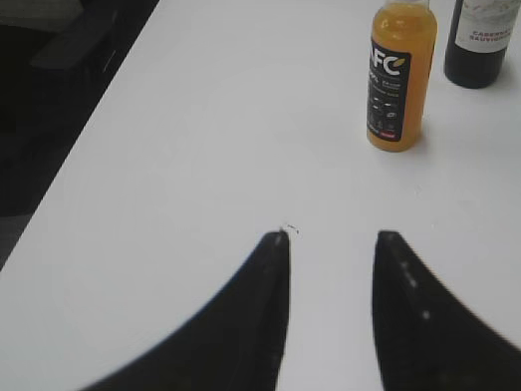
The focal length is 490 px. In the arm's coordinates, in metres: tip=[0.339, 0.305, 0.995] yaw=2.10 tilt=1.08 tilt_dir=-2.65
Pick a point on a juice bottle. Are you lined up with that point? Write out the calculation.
Juice bottle: pixel (403, 25)
Going straight down, the gripper lands: below the picture
Error right in the picture ≈ 0.066 m
Error up in the picture ≈ 0.257 m
Picture right, in the arm's axes = (cos(yaw), sin(yaw)) = (cos(2.10), sin(2.10)) = (-0.505, 0.863)
Picture up, in the arm's axes = (-sin(yaw), cos(yaw)) = (-0.863, -0.505)
Move = error right × picture right + error up × picture up = 0.066 × (-0.505, 0.863) + 0.257 × (-0.863, -0.505) = (-0.255, -0.073) m
New position = tip + move = (0.339, 0.305) + (-0.255, -0.073) = (0.084, 0.232) m
Length of the move = √((-0.255)² + (-0.073)²) = 0.265 m
Lined up (within 0.02 m)? 0.265 ≥ 0.02, so no
